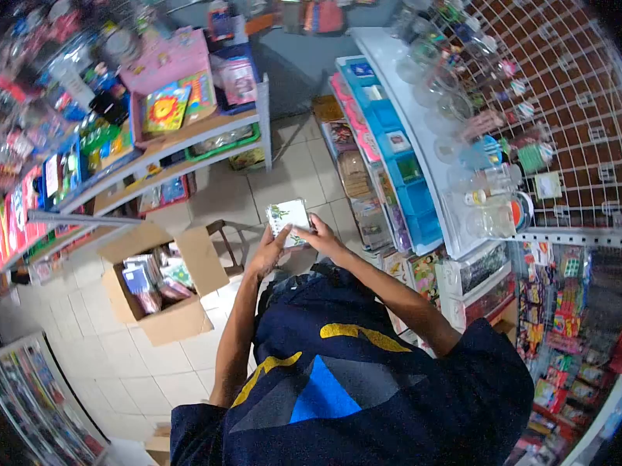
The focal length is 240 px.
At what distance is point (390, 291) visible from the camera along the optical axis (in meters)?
0.43

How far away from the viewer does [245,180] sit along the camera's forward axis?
4.296ft

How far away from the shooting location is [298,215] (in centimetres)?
54.2

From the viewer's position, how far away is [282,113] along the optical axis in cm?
133.0

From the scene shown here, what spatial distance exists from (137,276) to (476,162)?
114.0 centimetres

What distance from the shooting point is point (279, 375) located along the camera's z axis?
11.00 inches

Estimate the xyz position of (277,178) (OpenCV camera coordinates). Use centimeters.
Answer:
(-19.2, -31.7, 134.4)

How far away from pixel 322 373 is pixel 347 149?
1.22m

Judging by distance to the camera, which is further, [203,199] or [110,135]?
[203,199]

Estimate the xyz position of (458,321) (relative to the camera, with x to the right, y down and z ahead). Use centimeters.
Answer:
(52.2, 30.5, 68.5)

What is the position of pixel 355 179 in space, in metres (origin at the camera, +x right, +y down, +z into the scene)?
(0.247, -0.296, 1.285)

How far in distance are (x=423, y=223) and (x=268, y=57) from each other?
4.596 ft

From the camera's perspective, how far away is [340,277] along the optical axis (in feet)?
1.63

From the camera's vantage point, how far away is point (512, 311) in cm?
73.6

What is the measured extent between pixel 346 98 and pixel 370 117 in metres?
0.27

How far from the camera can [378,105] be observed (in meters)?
0.79

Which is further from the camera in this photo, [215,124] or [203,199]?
[203,199]

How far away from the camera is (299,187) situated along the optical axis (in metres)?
1.36

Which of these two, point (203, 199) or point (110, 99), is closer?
point (110, 99)

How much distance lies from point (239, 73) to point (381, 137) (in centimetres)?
53.0

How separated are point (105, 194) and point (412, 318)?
3.813ft
